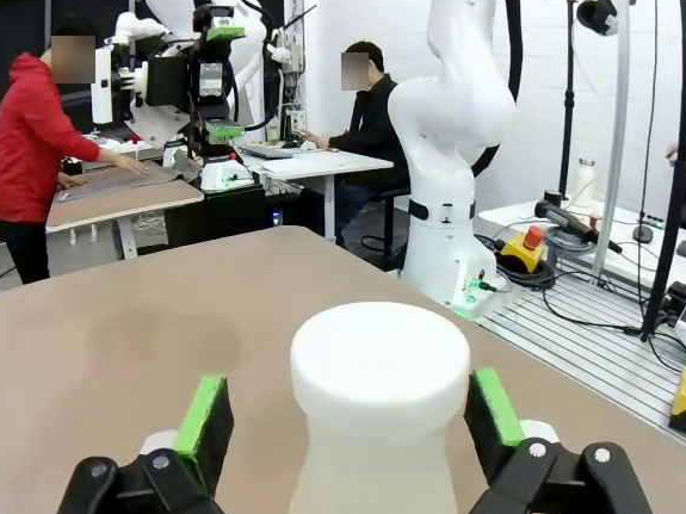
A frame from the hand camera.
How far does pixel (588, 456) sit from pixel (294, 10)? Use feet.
16.2 feet

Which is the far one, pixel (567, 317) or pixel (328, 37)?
Pixel (328, 37)

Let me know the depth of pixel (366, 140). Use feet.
7.5 feet

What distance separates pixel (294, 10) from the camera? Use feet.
13.6 feet

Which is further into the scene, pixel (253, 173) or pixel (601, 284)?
Pixel (253, 173)

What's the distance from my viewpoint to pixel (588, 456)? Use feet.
0.3 feet

